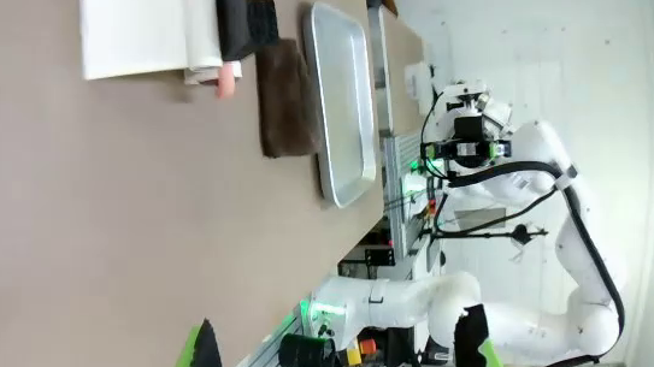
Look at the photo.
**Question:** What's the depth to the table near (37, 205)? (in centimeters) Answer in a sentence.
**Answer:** From where the picture was taken, the table near (37, 205) is about 27.4 centimeters away.

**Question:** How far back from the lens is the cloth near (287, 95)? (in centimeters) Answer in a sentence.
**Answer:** The distance from the camera to the cloth near (287, 95) is 59.1 centimeters.

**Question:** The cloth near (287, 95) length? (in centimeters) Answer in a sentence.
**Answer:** The actual length of the cloth near (287, 95) is close to 16.4 centimeters.

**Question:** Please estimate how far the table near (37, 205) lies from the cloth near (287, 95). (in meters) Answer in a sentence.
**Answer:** The 3D distance between the table near (37, 205) and the cloth near (287, 95) comes to 0.386 meters.

